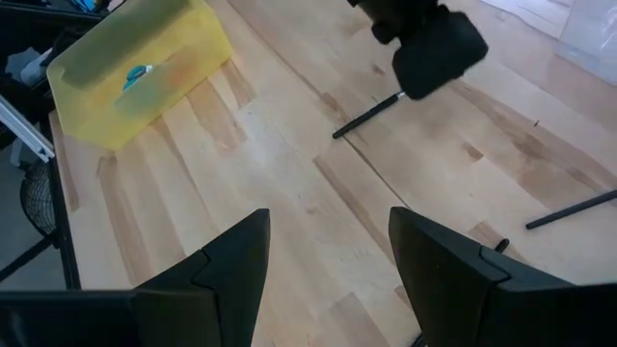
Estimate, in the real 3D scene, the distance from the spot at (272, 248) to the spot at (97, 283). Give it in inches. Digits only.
9.0
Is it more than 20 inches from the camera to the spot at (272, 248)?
no
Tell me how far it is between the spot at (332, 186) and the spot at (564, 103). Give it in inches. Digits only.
9.2
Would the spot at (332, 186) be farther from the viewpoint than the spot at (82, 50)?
no
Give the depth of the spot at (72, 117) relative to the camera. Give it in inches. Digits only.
17.6
